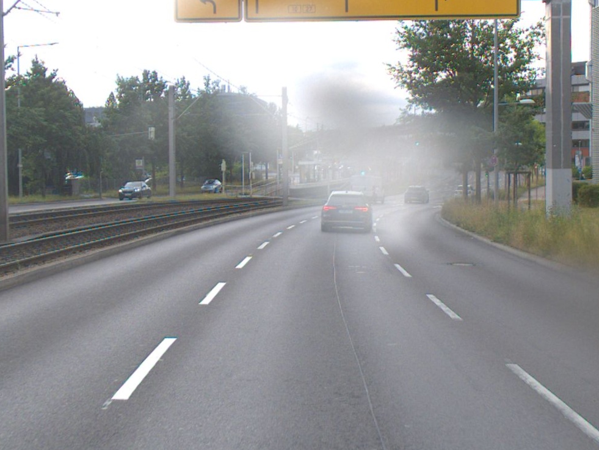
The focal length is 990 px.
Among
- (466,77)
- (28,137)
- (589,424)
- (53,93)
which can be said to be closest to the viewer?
(589,424)

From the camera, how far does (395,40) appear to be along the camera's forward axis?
49.3 metres

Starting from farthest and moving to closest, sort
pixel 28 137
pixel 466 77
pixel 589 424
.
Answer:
1. pixel 28 137
2. pixel 466 77
3. pixel 589 424

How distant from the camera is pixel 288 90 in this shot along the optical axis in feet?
217

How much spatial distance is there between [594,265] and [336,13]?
12.7 metres

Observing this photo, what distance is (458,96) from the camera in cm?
5008

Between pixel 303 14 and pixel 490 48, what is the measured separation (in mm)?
20113

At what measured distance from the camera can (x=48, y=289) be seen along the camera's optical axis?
1455 centimetres

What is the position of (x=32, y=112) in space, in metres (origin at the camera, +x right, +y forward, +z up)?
(-18.59, 69.16, 7.45)

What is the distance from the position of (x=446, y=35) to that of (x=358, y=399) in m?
40.5

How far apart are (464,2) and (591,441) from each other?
23.3 m

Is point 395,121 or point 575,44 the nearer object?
point 575,44

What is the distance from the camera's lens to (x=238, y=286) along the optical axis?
15.5m

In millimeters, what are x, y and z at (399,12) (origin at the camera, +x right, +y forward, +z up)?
(2904, 28316, 5852)

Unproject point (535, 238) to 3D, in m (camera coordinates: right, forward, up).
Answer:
(5.80, 24.09, -0.30)

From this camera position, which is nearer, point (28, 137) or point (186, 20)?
point (186, 20)

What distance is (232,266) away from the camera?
1928 cm

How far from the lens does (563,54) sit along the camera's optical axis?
28380 millimetres

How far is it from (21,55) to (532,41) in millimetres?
37212

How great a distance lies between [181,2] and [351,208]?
30.5ft

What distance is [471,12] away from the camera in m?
28.2

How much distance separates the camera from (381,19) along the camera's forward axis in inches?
1116

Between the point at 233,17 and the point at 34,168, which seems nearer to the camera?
the point at 233,17
